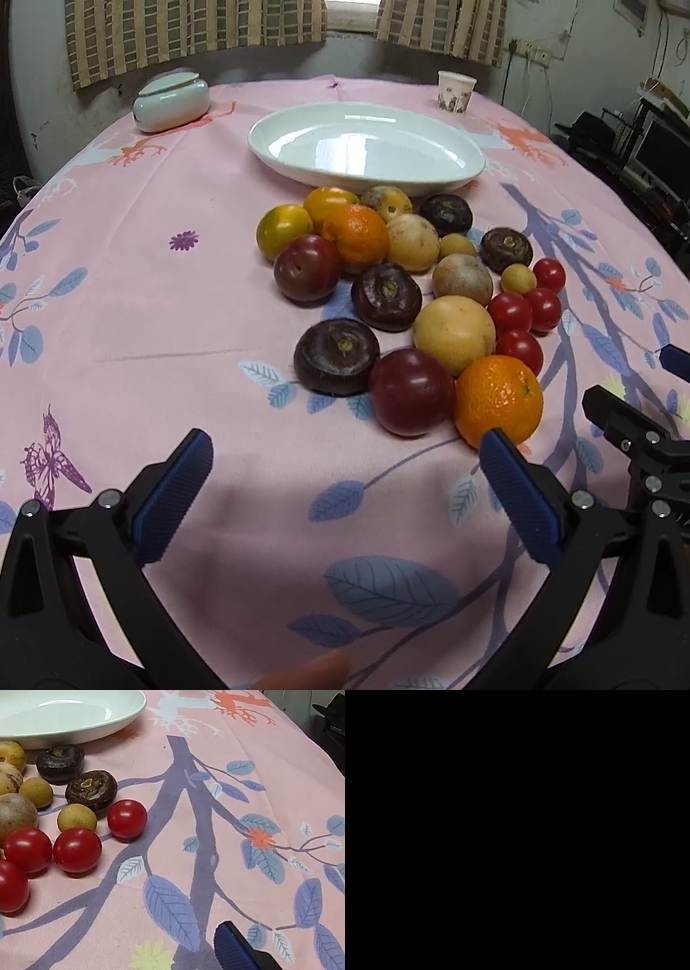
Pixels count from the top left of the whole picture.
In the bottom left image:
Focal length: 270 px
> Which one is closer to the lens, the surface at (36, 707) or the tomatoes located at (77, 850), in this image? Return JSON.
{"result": "tomatoes located at (77, 850)"}
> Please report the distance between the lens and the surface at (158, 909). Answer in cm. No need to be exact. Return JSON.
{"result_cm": 16}
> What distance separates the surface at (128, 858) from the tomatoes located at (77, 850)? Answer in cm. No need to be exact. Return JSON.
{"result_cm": 4}
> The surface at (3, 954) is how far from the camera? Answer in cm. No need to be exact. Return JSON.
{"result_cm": 11}
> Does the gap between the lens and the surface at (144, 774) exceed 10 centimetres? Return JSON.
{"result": true}
